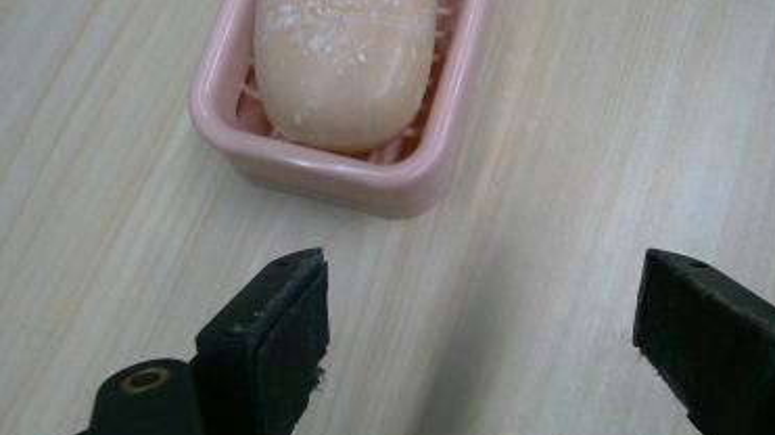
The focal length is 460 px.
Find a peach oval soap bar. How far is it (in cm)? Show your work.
Location: (343, 47)
Edges: (257, 75), (429, 75)
Apparent span = 429 - 257 = 172 px
Physical span: about 5.2 cm
Depth = focal length * physical span / apparent span = 460 * 5.2 / 172 = 13.9 cm
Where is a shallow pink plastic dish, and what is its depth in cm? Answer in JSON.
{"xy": [389, 180], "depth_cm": 13.8}
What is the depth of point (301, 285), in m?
0.084
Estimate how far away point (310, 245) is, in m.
0.167
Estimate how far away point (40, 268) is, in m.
0.166
